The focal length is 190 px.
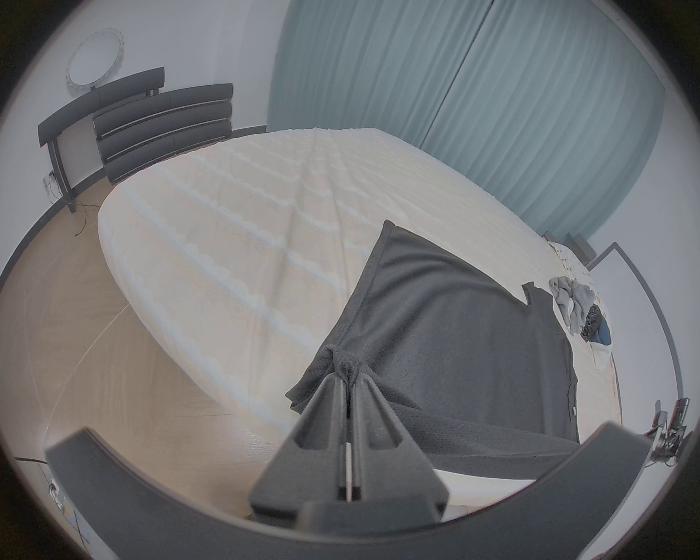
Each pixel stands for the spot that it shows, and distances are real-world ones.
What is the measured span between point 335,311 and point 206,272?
0.154m

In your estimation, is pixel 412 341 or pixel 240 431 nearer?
pixel 412 341

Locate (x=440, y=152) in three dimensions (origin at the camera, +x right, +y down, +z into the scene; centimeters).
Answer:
(70.7, -99.7, 120.8)

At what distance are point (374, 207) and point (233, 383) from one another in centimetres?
35.2

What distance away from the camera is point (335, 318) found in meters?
0.200

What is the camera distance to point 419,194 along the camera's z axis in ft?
1.577

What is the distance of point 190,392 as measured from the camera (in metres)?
0.388

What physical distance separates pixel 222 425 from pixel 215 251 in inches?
19.59

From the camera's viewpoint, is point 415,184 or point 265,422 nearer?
point 265,422

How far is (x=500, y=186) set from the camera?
1.138m

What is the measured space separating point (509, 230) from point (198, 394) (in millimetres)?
1250

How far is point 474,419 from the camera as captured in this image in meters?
0.158

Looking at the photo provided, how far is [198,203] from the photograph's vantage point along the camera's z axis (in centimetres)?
23.2

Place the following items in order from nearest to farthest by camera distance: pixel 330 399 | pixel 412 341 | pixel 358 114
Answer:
pixel 330 399 → pixel 412 341 → pixel 358 114

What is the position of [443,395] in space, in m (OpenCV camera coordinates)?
(0.105, 0.129, 0.178)

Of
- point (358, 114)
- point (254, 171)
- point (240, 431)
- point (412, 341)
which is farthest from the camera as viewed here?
point (358, 114)

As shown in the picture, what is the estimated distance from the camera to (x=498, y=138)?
3.043 feet

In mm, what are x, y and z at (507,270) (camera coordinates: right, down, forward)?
(412, -25, 403)

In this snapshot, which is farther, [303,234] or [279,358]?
[303,234]

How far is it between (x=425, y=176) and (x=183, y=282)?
2.526ft

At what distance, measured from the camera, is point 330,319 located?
19.9cm

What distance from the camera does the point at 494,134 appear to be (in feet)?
3.040

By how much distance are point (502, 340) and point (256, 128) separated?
8.448ft
